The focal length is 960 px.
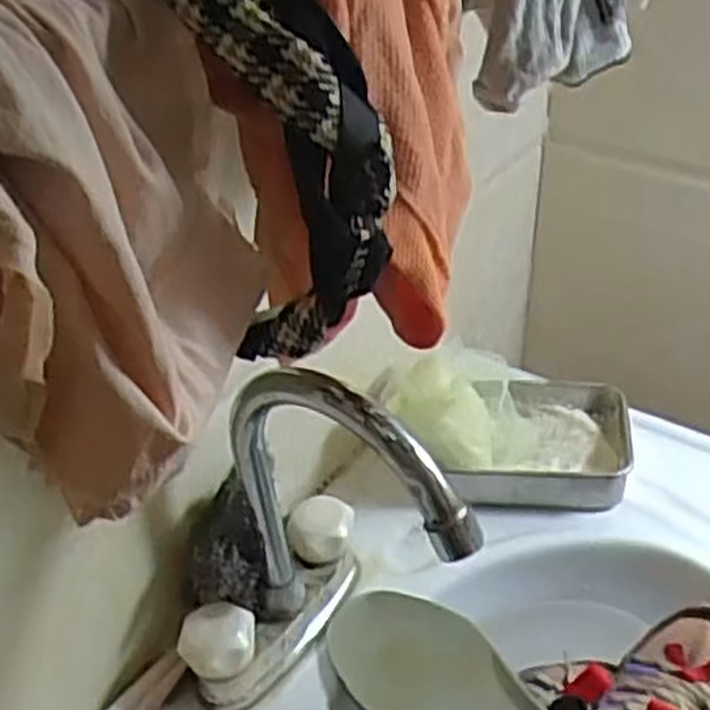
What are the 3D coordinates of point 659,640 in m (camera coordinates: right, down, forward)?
(0.181, 0.170, 0.557)

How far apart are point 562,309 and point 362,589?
36.1 cm

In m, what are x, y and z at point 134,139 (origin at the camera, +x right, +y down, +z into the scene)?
(-0.060, -0.058, 0.266)

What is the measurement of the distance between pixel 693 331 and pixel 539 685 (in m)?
0.379

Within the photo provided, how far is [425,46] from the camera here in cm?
37.9

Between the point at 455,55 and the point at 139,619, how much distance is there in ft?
1.205

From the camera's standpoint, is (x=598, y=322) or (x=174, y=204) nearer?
(x=174, y=204)

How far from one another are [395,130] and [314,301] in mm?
83

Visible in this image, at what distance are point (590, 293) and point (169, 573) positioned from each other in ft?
1.537

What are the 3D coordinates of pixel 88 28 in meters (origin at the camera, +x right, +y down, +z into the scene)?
(-0.071, -0.087, 0.262)

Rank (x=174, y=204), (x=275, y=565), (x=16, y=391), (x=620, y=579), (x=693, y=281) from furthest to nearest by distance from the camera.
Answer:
(x=693, y=281) → (x=620, y=579) → (x=275, y=565) → (x=174, y=204) → (x=16, y=391)

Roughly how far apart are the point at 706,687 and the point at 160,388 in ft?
1.327

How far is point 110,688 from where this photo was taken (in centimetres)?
56.6

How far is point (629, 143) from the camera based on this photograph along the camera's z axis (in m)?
0.777

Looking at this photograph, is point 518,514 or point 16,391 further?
point 518,514

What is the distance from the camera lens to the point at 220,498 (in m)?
0.594

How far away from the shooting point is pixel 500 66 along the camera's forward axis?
17.25 inches

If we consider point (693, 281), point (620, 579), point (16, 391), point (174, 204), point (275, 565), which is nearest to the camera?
point (16, 391)

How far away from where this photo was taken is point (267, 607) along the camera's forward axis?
0.574 meters

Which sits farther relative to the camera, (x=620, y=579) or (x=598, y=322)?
(x=598, y=322)

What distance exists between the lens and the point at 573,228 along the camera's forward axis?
32.94 inches

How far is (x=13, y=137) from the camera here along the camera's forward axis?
0.227 meters

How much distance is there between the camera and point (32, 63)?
242 mm
